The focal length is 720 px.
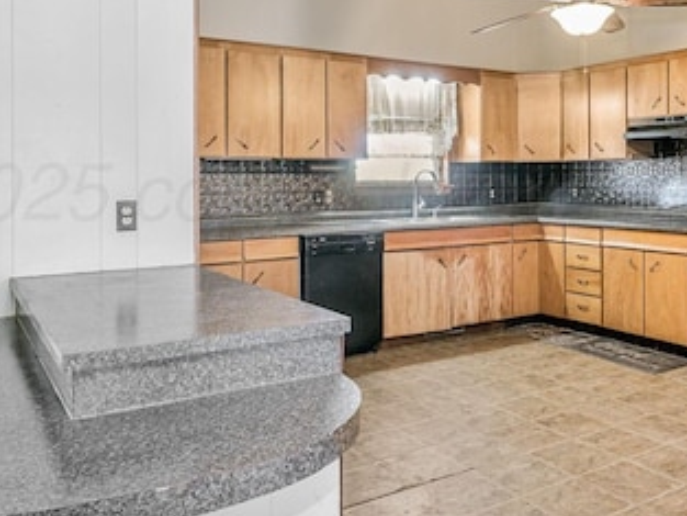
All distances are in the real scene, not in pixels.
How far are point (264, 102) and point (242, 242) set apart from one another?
105 centimetres

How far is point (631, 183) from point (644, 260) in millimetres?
1150

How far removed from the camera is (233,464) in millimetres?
1450

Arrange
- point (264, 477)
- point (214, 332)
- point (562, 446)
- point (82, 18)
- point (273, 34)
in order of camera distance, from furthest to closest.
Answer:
point (273, 34) > point (562, 446) > point (82, 18) > point (214, 332) > point (264, 477)

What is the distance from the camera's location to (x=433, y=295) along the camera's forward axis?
225 inches

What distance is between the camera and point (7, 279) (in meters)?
2.90

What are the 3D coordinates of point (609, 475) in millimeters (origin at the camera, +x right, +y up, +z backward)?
(1214, -986, -3245)

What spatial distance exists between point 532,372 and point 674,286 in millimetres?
1280

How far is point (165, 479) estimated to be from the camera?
4.59ft

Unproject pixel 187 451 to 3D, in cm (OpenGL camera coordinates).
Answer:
(-30, -38, -152)

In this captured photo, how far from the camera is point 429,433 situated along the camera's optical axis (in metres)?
3.88

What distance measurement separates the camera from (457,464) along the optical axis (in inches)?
137

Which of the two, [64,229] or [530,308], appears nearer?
[64,229]

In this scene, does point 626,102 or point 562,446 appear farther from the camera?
point 626,102

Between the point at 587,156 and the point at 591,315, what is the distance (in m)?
1.38

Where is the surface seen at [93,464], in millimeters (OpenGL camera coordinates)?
(-466, -386, -1488)

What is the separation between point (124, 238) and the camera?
3098 mm

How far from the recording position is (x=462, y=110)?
249 inches

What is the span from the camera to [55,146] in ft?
9.64

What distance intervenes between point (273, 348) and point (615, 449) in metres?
2.32

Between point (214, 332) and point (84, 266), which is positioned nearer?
point (214, 332)

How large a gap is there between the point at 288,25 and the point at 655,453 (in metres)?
3.85

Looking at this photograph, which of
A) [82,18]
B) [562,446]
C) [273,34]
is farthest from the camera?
[273,34]
